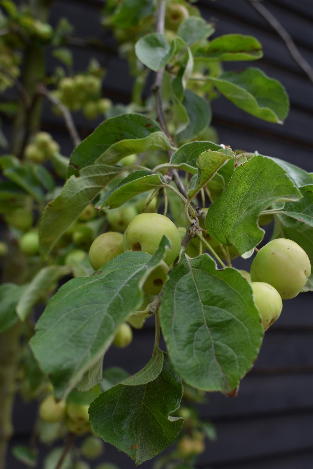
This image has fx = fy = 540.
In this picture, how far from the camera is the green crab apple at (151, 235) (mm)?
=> 332 millimetres
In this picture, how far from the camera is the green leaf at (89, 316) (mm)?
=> 305 millimetres
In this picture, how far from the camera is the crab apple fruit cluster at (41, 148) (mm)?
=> 690 millimetres
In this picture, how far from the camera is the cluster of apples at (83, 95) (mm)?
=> 781 millimetres
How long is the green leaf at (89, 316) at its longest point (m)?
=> 0.103 metres
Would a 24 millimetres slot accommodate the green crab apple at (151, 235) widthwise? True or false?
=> false
